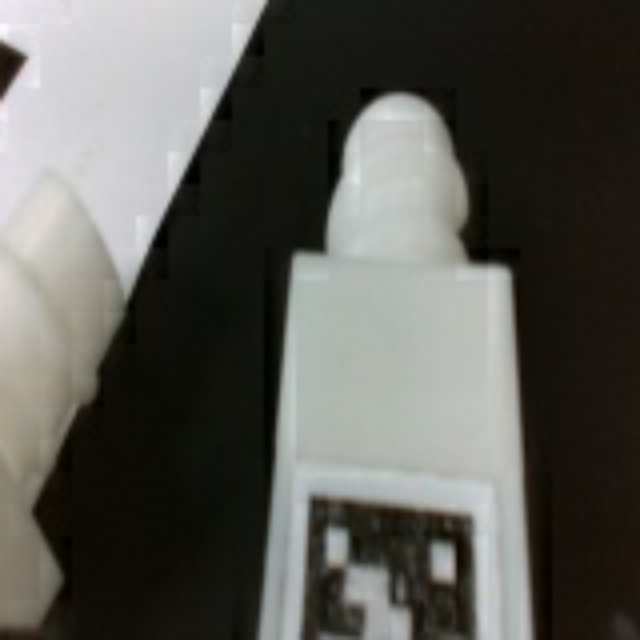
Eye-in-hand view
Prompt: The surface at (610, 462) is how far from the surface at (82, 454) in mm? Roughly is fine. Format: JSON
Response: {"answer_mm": 95}

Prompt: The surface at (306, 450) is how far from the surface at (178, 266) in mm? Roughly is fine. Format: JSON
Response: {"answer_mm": 61}

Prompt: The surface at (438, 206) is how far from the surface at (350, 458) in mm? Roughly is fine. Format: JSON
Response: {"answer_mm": 33}

